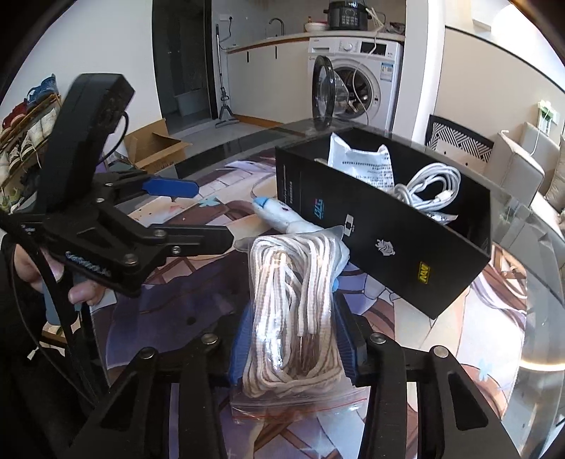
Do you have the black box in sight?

Yep.

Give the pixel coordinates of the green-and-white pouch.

Green-and-white pouch not visible.

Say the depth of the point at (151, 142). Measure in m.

1.083

